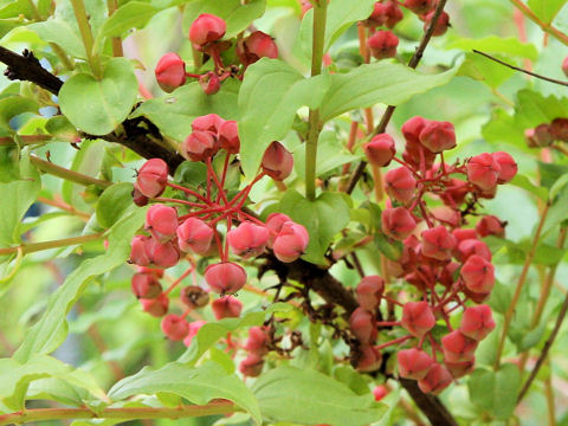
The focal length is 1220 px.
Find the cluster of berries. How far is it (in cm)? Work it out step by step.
Location: (432, 255)
Edges: (420, 387), (444, 122)
Apparent size = sqrt((444 - 420)^2 + (387 - 122)^2) = 266 px
Physical size: about 5.6 cm
Depth = focal length * physical size / apparent size = 1220 * 5.6 / 266 = 25.7 cm
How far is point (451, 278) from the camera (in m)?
0.267
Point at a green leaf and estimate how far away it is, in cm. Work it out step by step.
Location: (76, 288)
Edges: (20, 361), (143, 208)
Apparent size = sqrt((143 - 20)^2 + (361 - 208)^2) = 196 px
Physical size: about 3.6 cm
Depth = focal length * physical size / apparent size = 1220 * 3.6 / 196 = 22.4 cm
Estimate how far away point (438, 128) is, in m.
0.242
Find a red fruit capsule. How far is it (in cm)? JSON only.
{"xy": [225, 277], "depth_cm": 21.8}
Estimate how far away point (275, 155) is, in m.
0.222
